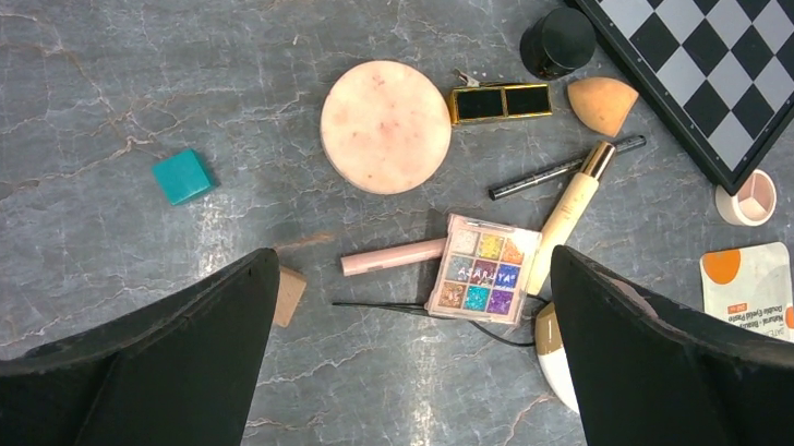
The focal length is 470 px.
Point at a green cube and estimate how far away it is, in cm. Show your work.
Location: (181, 173)
Edge pixels: (171, 157), (195, 198)
Span in the image = sqrt((195 - 171)^2 + (198 - 157)^2) = 48 px
True span ≈ 2.7 cm
Distance from the camera = focal length * true span / span in the image = 470 * 2.7 / 48 = 26.4 cm
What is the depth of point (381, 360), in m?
0.33
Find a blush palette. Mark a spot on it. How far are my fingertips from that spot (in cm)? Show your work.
Where the fingertips would meet: at (412, 258), depth ≈ 14.9 cm
Blush palette: at (480, 291), depth ≈ 32.7 cm
Ahead = object depth - fingertip depth = 32.7 - 14.9 = 17.8 cm
Right of the fingertips ≈ 4.5 cm
Down from the fingertips ≈ 4.5 cm
Straight-line distance = sqrt(ahead^2 + right^2 + down^2) = sqrt(17.8^2 + 4.5^2 + 4.5^2) = 18.9 cm
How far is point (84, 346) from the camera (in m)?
0.07
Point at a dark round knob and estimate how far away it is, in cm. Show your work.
Location: (556, 40)
Edge pixels: (526, 67), (589, 23)
Span in the image = sqrt((589 - 526)^2 + (67 - 23)^2) = 77 px
True span ≈ 5.3 cm
Distance from the camera = focal length * true span / span in the image = 470 * 5.3 / 77 = 32.4 cm
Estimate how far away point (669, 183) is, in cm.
39.3
